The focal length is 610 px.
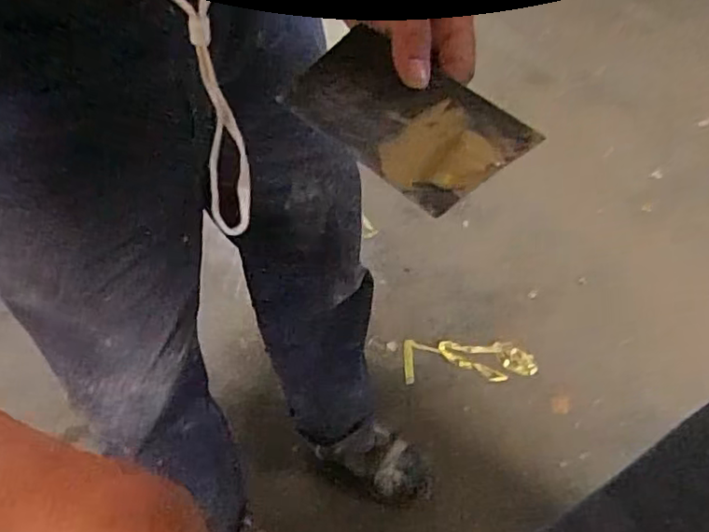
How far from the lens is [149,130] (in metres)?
0.579

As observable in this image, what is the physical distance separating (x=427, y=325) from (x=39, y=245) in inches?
31.71

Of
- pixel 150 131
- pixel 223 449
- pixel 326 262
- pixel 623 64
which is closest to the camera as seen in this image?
pixel 150 131

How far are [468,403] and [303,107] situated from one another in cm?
85.3

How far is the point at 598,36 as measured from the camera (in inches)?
85.30

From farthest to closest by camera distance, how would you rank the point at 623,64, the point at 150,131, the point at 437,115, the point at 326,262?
1. the point at 623,64
2. the point at 326,262
3. the point at 150,131
4. the point at 437,115

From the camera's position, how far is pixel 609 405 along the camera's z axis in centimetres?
105.8

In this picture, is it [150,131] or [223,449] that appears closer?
[150,131]

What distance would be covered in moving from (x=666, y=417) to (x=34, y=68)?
0.995 metres

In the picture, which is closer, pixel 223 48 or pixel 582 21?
pixel 223 48

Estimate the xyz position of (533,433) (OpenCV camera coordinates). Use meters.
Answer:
(0.309, 0.290, 1.064)

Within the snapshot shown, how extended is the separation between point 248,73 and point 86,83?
0.501 feet

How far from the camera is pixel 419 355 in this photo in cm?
118.2

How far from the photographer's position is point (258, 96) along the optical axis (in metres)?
0.622

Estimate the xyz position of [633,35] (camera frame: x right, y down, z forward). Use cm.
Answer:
(95.9, -78.9, 210.9)

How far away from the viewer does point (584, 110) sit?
2.107m

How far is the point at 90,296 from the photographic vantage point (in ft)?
1.994

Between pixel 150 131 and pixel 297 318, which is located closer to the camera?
pixel 150 131

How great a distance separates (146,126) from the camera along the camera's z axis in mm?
576

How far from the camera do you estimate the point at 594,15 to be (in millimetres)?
2188

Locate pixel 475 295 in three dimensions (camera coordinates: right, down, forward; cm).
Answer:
(25.2, 6.1, 128.2)

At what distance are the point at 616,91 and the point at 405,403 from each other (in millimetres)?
1502

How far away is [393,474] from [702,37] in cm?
177.9
